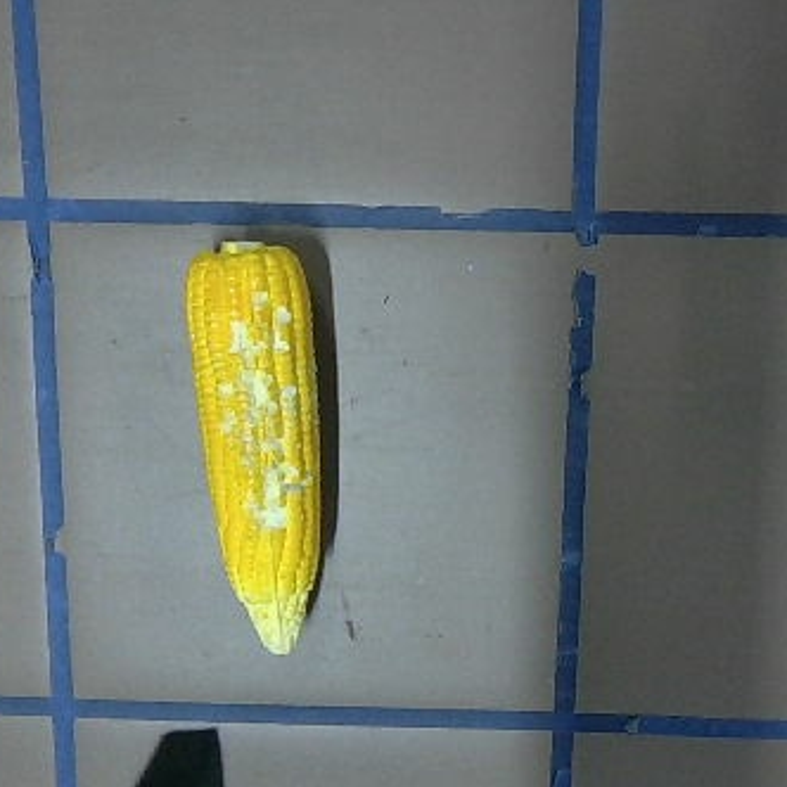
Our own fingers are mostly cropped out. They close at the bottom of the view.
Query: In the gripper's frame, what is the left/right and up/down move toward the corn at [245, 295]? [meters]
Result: left: 0.102 meters, then up: 0.051 meters
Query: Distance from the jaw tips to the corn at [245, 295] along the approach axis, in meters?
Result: 0.284 meters
